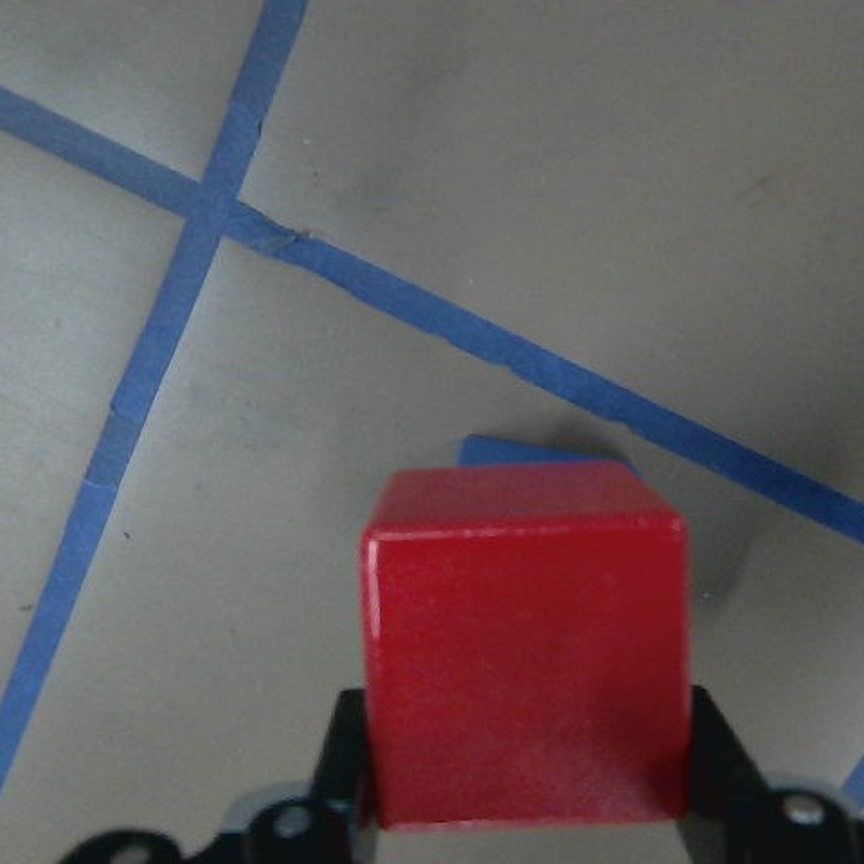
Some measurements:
> How far away from the viewer does the red block sit in metres? Answer in JSON.
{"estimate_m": 0.125}
> Hey, how wide's the red block in metres? Answer in JSON.
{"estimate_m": 0.049}
